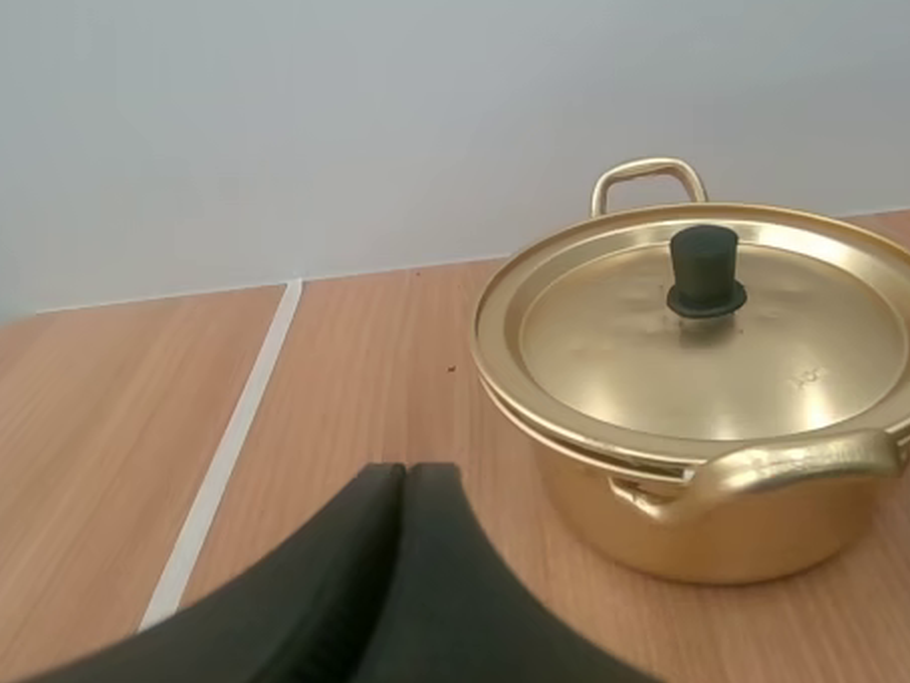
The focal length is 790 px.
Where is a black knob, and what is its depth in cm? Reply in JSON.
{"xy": [706, 270], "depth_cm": 26.5}
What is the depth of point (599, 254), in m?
0.336
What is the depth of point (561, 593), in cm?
27.4
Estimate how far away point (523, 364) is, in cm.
27.5
